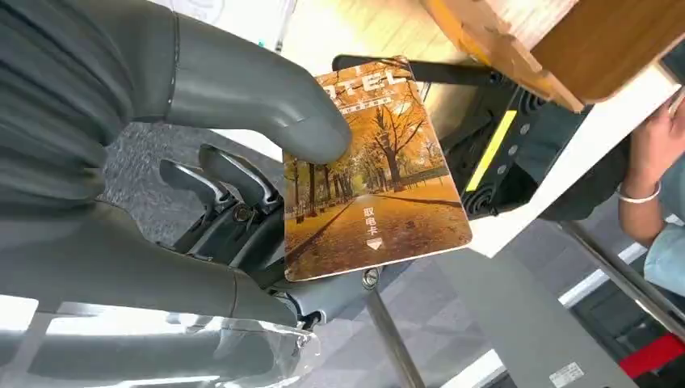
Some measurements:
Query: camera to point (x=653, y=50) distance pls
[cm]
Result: 17 centimetres.
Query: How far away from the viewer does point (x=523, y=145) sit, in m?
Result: 0.32 metres.
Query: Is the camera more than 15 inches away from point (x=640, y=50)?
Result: No.
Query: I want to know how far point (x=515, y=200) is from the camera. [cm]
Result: 38 centimetres.
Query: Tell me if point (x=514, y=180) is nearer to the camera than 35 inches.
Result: Yes.
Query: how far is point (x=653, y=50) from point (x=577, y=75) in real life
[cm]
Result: 3 centimetres.
